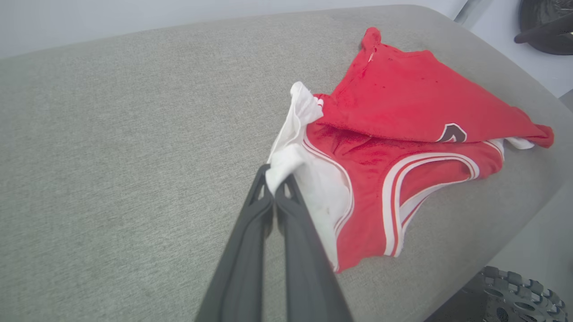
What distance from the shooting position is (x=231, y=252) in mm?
62

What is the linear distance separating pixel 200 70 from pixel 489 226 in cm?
41.2

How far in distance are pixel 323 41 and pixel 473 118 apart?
0.821 feet

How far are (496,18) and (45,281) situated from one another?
1430 mm

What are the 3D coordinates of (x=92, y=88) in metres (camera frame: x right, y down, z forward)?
(-0.236, -0.079, 0.260)

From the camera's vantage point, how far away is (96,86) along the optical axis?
10.38 inches

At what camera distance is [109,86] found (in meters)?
0.27

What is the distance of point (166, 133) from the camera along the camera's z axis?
23.3cm

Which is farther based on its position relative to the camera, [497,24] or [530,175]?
[497,24]

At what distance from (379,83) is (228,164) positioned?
240 millimetres

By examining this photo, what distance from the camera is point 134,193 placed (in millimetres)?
195

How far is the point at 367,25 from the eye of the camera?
42.5cm

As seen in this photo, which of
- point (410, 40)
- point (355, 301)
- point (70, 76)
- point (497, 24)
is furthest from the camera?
point (497, 24)

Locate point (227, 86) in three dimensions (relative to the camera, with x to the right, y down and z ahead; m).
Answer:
(-0.075, -0.086, 0.280)

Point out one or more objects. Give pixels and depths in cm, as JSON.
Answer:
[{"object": "garment", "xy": [403, 103], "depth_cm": 28.6}]

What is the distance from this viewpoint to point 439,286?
0.22 m

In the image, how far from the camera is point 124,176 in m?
0.20

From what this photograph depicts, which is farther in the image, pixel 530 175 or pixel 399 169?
pixel 530 175
